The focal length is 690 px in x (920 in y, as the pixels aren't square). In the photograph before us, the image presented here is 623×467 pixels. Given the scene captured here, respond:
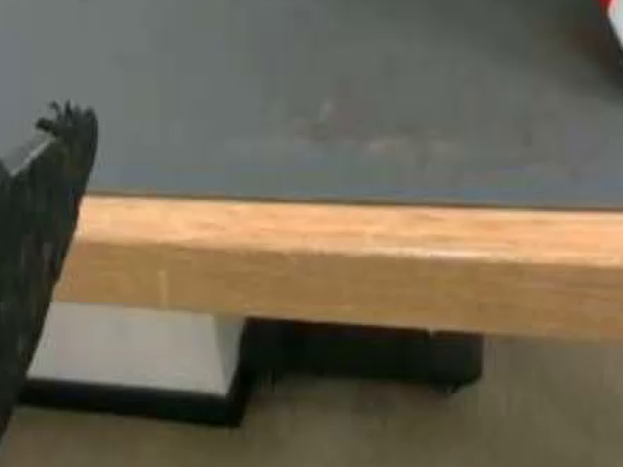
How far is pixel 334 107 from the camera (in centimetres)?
30.7

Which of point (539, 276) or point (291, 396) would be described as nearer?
point (539, 276)

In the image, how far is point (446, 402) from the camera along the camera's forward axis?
123.9 centimetres

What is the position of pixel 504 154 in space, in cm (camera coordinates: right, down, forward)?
(7.5, -2.3, 26.6)

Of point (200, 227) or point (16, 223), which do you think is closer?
point (16, 223)

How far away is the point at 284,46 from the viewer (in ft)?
1.183

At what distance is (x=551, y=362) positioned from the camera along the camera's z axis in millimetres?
1266

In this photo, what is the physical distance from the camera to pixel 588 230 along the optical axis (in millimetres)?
232

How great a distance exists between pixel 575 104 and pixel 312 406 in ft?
3.419

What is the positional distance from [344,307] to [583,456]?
100.0 cm

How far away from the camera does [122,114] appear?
329 mm

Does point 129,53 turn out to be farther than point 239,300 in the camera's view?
Yes

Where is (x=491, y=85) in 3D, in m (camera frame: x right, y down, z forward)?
(0.080, -0.049, 0.301)

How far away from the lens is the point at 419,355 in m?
1.250

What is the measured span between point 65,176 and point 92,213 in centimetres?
17.2

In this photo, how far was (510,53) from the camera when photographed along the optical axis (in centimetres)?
31.9

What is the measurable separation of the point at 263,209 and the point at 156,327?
3.438 feet

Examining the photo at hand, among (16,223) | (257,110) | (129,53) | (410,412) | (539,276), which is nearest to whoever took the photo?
(16,223)

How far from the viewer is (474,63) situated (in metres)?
0.317

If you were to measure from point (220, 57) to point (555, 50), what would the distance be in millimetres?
167

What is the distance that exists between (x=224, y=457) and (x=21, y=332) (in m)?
1.174

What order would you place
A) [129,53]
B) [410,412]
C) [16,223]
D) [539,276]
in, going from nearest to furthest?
[16,223]
[539,276]
[129,53]
[410,412]

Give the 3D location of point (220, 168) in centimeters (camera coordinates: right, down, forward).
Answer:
(-3.7, -2.1, 28.6)
